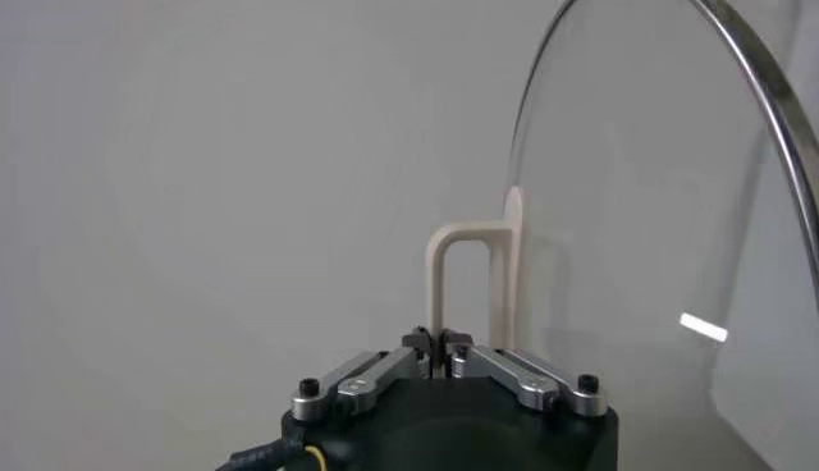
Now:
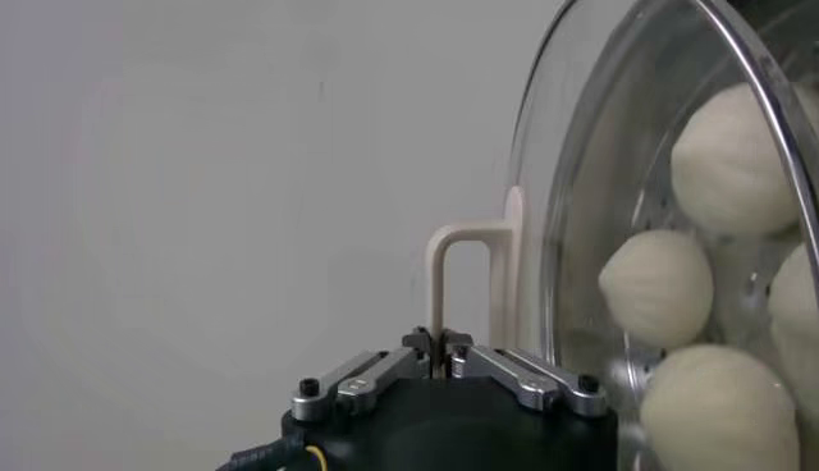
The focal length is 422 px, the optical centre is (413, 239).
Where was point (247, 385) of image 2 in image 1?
[317, 108]
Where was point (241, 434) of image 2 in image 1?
[315, 161]
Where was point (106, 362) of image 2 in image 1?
[179, 95]
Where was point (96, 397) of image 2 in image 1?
[174, 132]
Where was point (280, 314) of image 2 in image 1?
[345, 23]
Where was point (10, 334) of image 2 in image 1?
[90, 74]
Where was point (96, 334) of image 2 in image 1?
[166, 66]
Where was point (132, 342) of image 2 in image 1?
[200, 71]
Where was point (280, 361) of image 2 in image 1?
[349, 78]
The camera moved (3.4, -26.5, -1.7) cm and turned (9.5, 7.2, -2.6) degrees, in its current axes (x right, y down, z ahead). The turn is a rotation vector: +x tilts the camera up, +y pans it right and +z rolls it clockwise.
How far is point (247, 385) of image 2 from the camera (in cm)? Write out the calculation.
In image 1: (317, 108)
Lens distortion: small
Without the rotation = (317, 108) rotated by (-9.5, -7.2, 2.6) degrees = (269, 173)
Shift in y = 173 - 385 = -212 px
Pixels from centre = 173 - 239 = -66 px
Depth = (focal length × move down - pixels from centre × move ahead) / shift = (422 × (-26.5) - (-66) × (-1.7)) / (-212) = (-11183 - 112.2) / (-212) = -11295.2 / (-212) = 53.3 cm
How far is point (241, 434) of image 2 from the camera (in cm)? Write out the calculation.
In image 1: (315, 161)
Lens distortion: small
Without the rotation = (315, 161) rotated by (-9.5, -7.2, 2.6) degrees = (262, 225)
Shift in y = 225 - 434 = -209 px
Pixels from centre = 225 - 239 = -14 px
Depth = (focal length × move down - pixels from centre × move ahead) / shift = (422 × (-26.5) - (-14) × (-1.7)) / (-209) = (-11183 - 23.8) / (-209) = -11206.8 / (-209) = 53.6 cm
